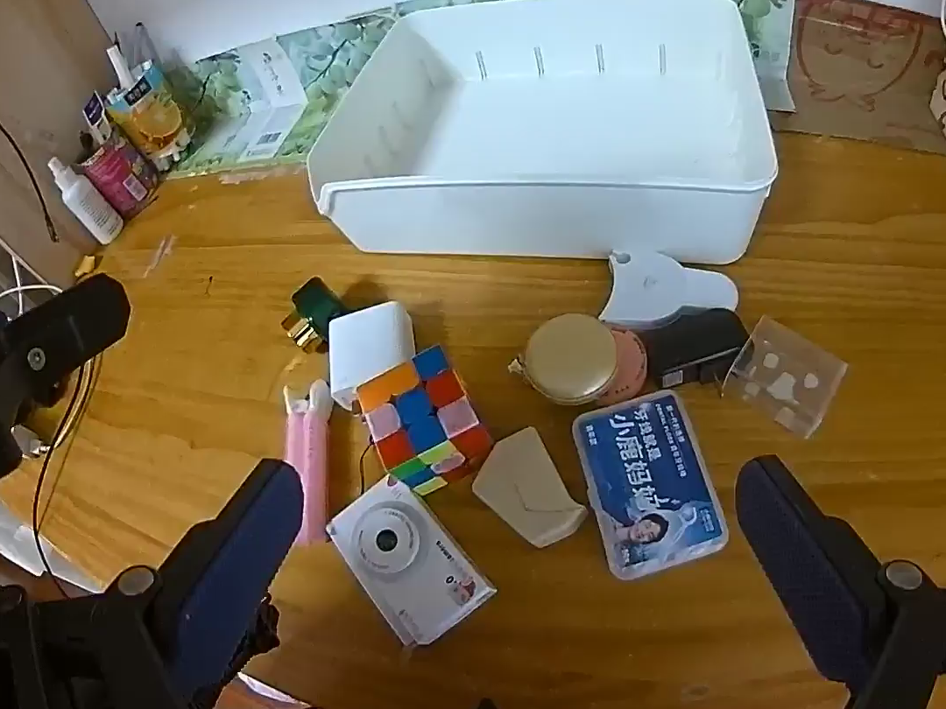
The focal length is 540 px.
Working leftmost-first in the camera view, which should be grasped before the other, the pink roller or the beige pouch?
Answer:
The pink roller
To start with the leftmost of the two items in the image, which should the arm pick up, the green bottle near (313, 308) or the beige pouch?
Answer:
The green bottle
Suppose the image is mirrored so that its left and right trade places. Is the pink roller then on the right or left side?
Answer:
Right
